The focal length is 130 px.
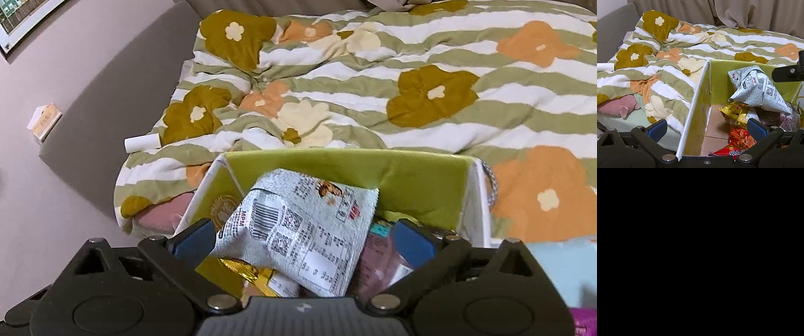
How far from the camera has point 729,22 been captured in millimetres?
1067

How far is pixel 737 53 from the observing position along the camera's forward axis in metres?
0.821

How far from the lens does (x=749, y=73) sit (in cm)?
21.2

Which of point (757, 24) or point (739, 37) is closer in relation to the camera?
point (739, 37)

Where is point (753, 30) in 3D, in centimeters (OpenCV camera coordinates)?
(48.8, -50.9, 107.6)

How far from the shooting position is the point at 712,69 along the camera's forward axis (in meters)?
0.279

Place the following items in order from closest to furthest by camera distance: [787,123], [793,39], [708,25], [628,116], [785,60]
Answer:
[787,123]
[628,116]
[785,60]
[793,39]
[708,25]

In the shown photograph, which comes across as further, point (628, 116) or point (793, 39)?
point (793, 39)

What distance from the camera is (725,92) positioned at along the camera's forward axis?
1.013ft

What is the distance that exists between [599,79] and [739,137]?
0.766 meters

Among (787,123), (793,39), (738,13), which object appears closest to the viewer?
(787,123)

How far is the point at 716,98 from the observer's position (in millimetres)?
320

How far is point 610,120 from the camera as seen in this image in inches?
23.92

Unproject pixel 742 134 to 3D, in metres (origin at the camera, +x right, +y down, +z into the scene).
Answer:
(0.075, 0.091, 0.210)

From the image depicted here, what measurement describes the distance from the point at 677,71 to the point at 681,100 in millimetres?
183

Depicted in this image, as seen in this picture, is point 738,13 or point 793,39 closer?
point 793,39

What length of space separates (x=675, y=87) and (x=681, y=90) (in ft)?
0.121

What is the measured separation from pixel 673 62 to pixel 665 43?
0.313m

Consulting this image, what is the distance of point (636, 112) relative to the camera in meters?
0.602

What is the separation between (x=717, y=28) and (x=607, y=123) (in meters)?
1.172

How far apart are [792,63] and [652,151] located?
3.007 feet

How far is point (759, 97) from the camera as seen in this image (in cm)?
19.5

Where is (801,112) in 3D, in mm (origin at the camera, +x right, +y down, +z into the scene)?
(239, 64, 232)
